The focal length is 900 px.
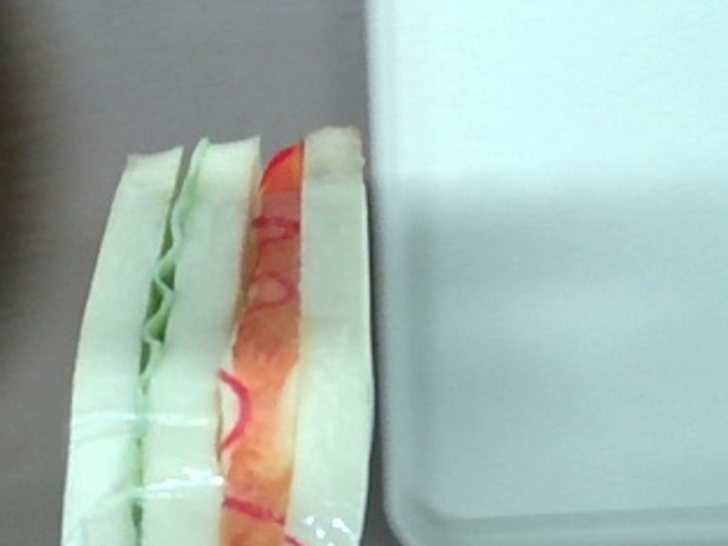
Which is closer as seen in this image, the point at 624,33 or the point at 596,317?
the point at 624,33

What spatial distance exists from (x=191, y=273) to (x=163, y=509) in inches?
1.78

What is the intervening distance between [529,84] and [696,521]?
7.09 inches

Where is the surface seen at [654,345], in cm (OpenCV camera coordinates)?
(10.4, 2.7, 33.7)

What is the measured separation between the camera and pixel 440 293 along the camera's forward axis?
12.97 inches

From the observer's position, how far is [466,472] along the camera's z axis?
347mm

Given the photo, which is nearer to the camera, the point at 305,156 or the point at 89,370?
the point at 89,370

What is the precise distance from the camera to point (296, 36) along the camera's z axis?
0.31 meters

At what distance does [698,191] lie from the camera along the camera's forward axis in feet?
1.06

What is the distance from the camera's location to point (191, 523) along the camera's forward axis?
0.419ft

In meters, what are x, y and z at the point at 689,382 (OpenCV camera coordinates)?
(0.119, 0.041, 0.341)

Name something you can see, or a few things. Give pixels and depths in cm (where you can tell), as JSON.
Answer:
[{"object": "clear-wrapped sandwich", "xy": [222, 454]}, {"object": "tray", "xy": [687, 175], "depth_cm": 32.3}]

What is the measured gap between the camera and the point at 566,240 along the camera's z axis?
32.7 centimetres

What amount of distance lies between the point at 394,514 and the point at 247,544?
0.22m

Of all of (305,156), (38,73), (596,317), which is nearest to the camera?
(305,156)

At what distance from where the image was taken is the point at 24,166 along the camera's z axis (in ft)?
1.03

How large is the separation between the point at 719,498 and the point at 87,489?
0.29m

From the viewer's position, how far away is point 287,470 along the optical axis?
0.13 meters
